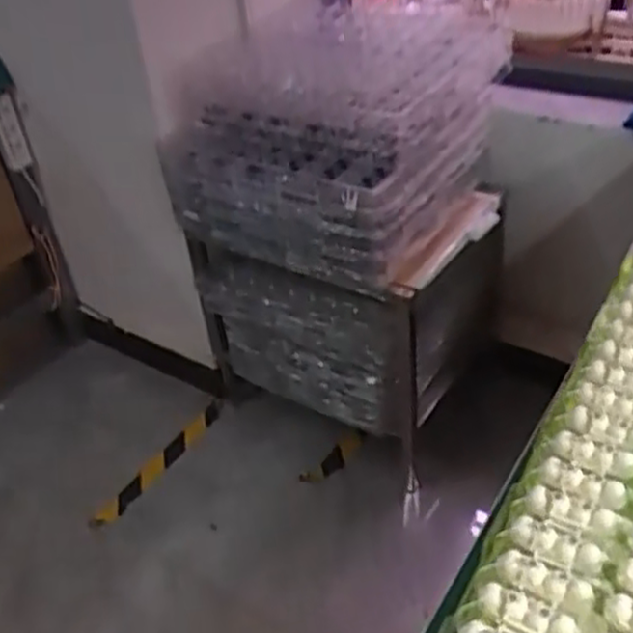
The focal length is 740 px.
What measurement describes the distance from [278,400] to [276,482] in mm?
226

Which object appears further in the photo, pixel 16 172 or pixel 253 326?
pixel 16 172

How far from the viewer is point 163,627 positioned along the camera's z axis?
4.596 ft

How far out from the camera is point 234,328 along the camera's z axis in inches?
59.62

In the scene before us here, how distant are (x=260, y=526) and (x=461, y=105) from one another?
3.070 ft

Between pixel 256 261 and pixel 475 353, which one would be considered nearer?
pixel 256 261

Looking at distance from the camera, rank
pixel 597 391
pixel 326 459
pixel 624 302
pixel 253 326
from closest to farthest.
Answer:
1. pixel 597 391
2. pixel 624 302
3. pixel 253 326
4. pixel 326 459

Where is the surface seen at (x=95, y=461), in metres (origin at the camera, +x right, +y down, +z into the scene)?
(-0.491, 0.322, 1.651)

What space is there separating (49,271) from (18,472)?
50.8cm

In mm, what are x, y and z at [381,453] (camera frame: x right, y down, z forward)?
(139, 292, 1584)

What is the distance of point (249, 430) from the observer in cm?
173.1

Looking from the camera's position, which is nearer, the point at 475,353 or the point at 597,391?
the point at 597,391

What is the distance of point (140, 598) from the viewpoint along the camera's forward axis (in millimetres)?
1455

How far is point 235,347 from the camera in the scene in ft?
5.245

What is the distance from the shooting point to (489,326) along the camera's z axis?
1.582 m

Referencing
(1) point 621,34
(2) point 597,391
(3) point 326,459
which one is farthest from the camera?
(1) point 621,34

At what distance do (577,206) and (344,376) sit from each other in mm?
564

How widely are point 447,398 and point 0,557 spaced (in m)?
0.944

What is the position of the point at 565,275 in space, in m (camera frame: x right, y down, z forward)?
(0.513, -0.084, 1.514)

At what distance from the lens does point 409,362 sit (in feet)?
4.356

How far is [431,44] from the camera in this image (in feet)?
4.429

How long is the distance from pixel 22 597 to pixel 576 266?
4.173 ft

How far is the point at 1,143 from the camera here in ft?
5.337
